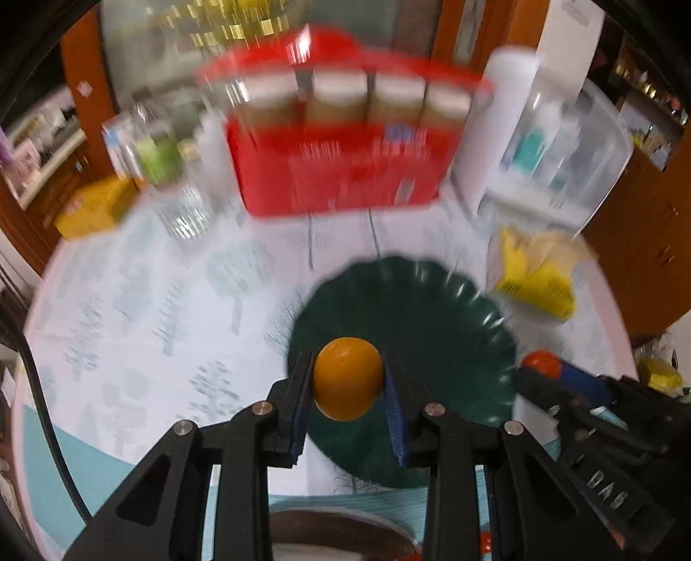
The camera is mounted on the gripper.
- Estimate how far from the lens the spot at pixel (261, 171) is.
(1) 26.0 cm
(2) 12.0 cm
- 1
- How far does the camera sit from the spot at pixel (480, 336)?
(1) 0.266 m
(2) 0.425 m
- 1
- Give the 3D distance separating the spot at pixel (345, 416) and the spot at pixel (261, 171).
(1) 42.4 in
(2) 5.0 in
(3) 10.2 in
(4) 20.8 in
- 3
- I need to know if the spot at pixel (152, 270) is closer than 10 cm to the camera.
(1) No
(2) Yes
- 1
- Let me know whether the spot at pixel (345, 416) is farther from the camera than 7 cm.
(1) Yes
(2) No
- 1
